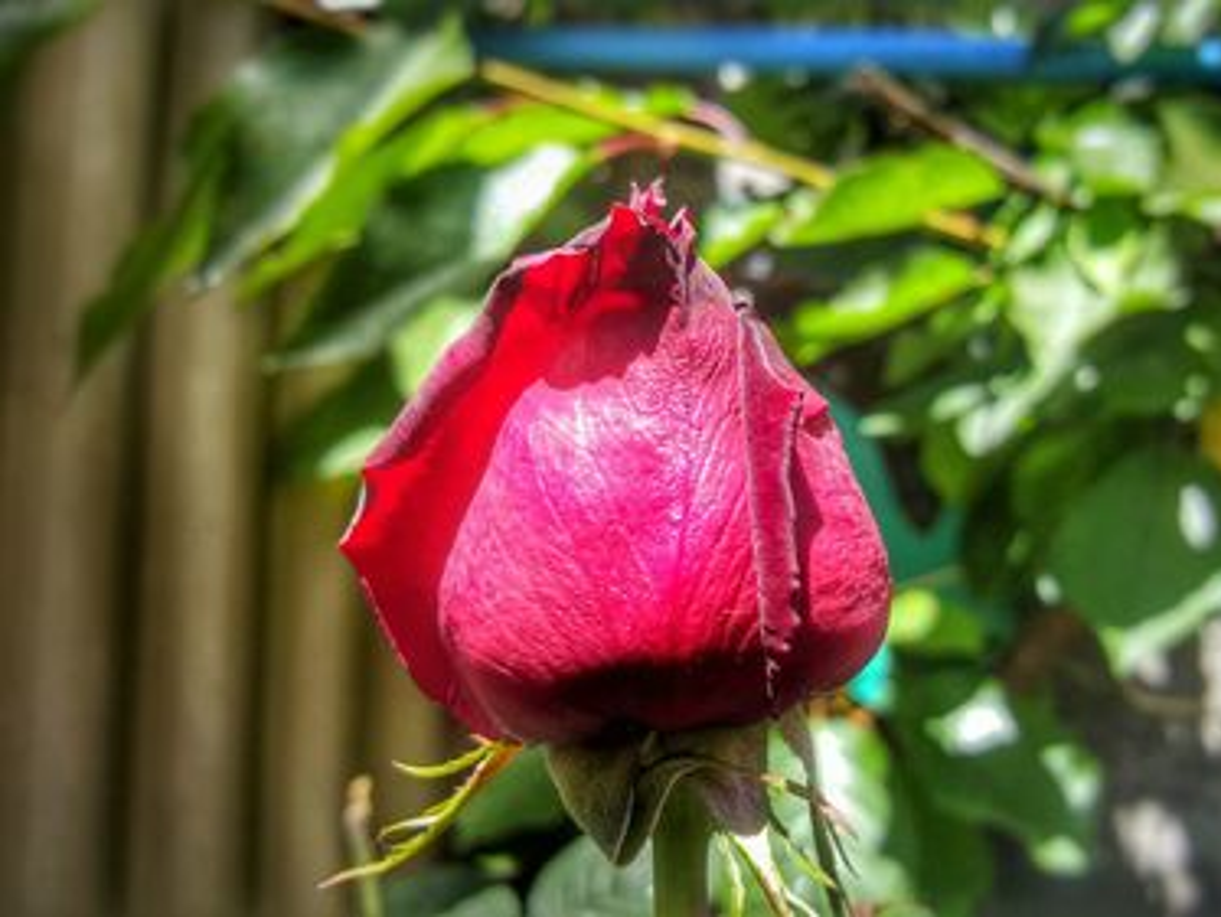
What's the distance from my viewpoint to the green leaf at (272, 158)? Estimated at 568 millimeters.
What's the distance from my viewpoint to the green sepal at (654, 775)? Estimated at 341 millimeters.
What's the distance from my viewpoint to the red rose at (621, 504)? Estimated at 336 millimeters.
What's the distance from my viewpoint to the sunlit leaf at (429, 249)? Estimated at 569 millimeters.
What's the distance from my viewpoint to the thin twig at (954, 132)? Estimated at 588 millimeters.
